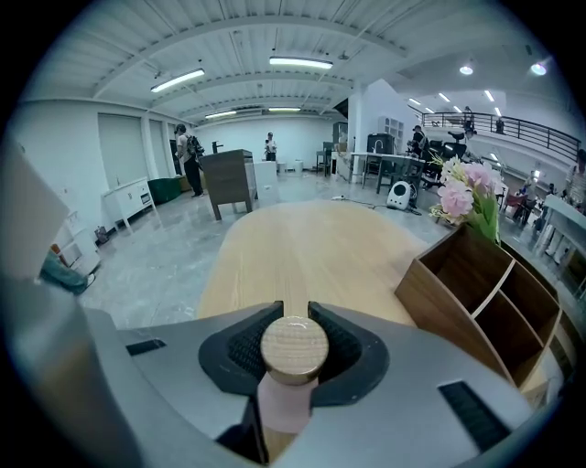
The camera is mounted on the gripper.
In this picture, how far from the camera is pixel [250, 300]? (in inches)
7.4
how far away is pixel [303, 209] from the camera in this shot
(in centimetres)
48.4
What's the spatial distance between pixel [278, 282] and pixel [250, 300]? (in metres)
0.052
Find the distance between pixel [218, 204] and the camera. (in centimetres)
147.0
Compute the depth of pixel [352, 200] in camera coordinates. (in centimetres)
206.8
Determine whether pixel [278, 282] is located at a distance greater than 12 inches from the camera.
no
